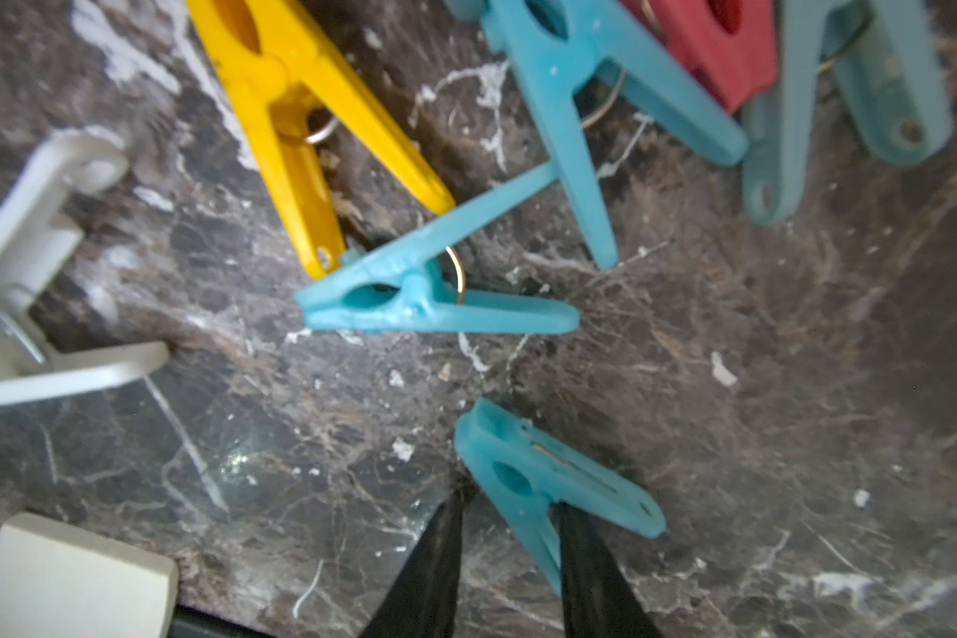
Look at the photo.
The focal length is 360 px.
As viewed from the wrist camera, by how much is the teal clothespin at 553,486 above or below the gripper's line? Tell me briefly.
That's 0.019 m up, gripper frame.
